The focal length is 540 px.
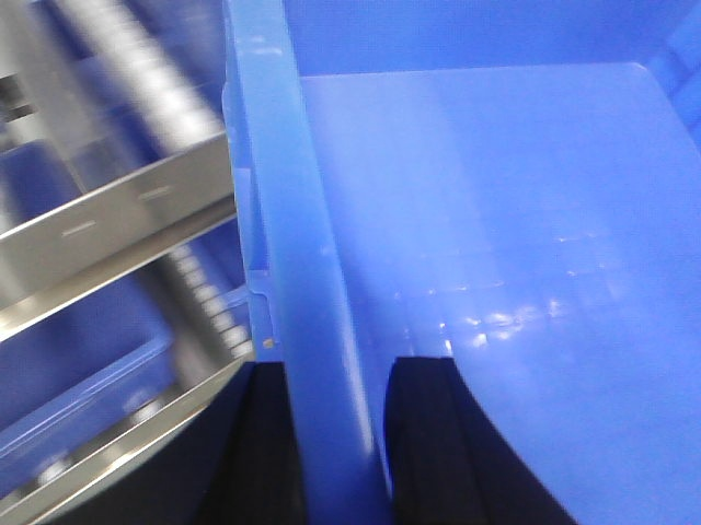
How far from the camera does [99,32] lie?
489 mm

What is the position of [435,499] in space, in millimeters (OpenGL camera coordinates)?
(13, -33, -69)

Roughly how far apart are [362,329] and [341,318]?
0.715 feet

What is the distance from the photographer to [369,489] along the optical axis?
0.298 feet

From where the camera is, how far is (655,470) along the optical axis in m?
0.283

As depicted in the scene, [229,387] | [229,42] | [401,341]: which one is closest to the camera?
[229,387]

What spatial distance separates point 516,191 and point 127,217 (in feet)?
0.842

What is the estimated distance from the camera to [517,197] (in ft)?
1.079

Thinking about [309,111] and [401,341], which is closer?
[401,341]

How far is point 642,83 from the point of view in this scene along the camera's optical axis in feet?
1.311

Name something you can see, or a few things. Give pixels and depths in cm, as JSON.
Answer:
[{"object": "roller rail", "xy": [142, 97], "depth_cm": 44.3}, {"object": "blue bin", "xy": [493, 197], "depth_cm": 32.8}]

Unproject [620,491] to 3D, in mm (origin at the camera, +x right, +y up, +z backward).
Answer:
(138, -123, -263)

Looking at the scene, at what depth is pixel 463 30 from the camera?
13.55 inches

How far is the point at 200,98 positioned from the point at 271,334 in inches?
14.26

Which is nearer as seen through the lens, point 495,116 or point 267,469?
point 267,469

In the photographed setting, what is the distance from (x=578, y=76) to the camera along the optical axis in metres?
0.373

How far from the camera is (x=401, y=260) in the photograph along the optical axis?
0.301 meters

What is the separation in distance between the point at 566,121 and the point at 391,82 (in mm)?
118
